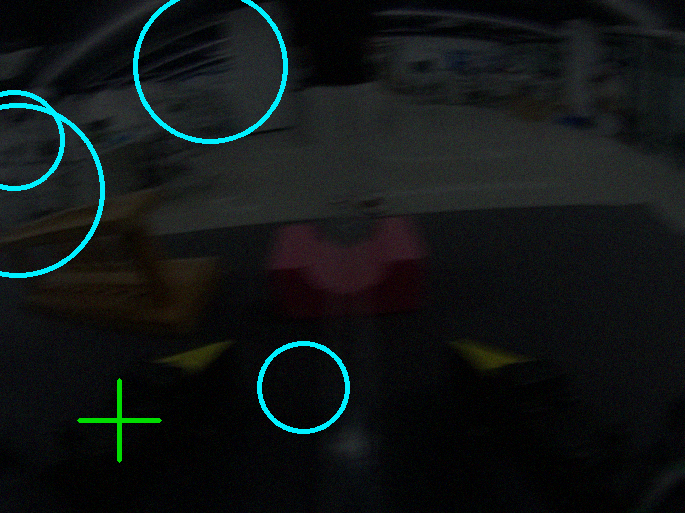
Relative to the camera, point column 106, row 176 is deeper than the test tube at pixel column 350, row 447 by 2.56 m.
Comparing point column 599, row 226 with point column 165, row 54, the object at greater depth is point column 165, row 54.
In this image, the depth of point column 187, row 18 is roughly 3.25 m.
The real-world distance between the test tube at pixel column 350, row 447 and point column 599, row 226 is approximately 0.29 m.
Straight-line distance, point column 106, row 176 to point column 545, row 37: 8.03 m.
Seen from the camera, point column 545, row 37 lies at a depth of 3.79 m.
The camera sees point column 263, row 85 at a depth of 4.18 m.
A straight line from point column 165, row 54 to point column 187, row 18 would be 1.39 m long.
